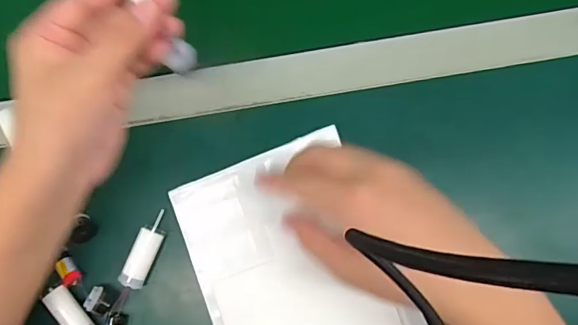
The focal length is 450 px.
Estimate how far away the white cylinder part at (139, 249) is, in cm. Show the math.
Opposite edges: (163, 209), (127, 288)
Physical size ~ 7.2 cm
Size in the image = sqrt((163 - 127)**2 + (288 - 209)**2) = 87 px
Distance = focal length * physical size / size in the image = 450 * 7.2 / 87 = 37.2 cm
